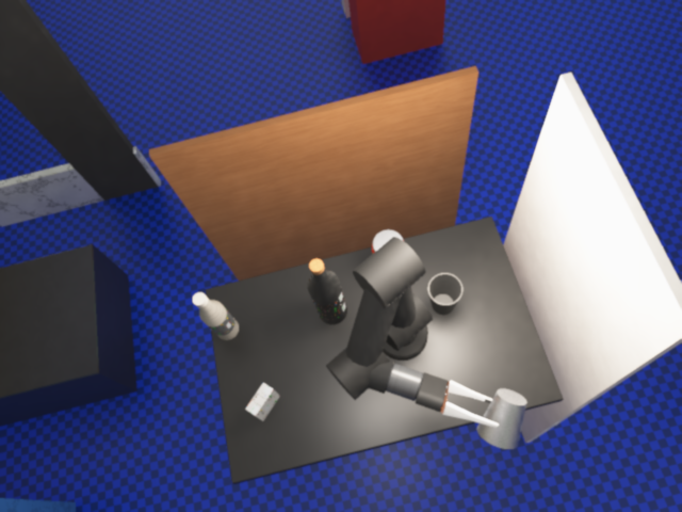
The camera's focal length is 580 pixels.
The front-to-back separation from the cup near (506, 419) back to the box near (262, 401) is 0.19 m.
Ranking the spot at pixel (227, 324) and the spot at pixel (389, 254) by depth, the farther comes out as the spot at pixel (227, 324).
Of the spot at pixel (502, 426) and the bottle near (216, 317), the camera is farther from the bottle near (216, 317).
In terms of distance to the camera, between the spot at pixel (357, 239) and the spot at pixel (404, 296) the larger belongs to the spot at pixel (357, 239).
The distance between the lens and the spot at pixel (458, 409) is 1.18 m.
